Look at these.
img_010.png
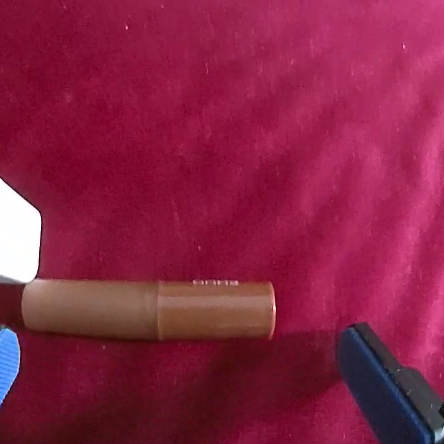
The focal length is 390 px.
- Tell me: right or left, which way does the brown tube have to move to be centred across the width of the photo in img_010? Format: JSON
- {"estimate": "right"}
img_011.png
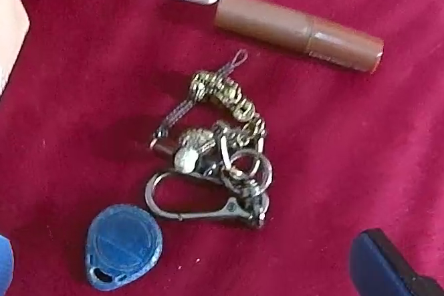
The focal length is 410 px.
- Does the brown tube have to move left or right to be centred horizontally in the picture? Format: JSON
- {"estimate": "left"}
